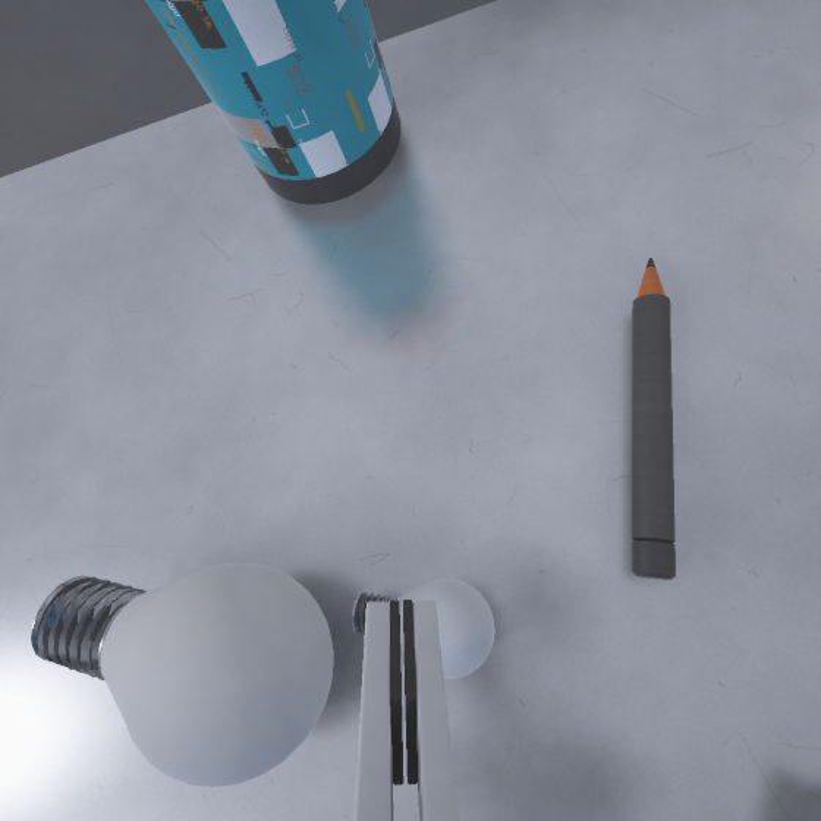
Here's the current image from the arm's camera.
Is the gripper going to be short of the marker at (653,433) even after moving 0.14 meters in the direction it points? no
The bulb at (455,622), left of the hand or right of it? Right, judging by the image.
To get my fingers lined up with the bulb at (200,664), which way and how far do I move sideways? Roughly 4.7 centimeters to the left.
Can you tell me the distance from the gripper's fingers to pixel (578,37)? 24.9 centimeters from the fingertips.
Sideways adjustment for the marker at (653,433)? Probably 7.6 centimeters to the right.
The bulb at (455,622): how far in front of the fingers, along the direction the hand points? Approximately 2.4 centimeters.
